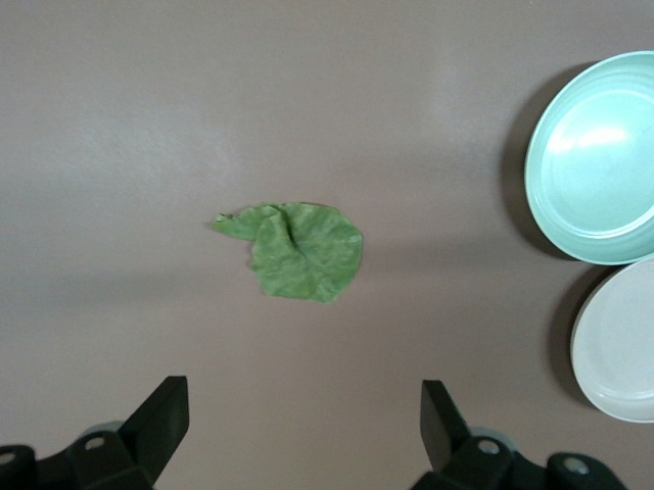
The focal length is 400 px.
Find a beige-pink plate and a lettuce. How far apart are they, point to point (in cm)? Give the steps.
Beige-pink plate: at (623, 346), depth ≈ 43.5 cm
Lettuce: at (296, 249), depth ≈ 39.5 cm
Difference in the image plane ≈ 37.4 cm
Depth difference = 43.5 - 39.5 = 4.0 cm
Total distance = sqrt(difference in the image plane^2 + depth difference^2) = sqrt(37.4^2 + 4.0^2) = 37.6 cm
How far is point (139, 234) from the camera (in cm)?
39.5
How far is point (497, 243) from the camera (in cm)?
41.3
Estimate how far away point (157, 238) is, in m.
0.396
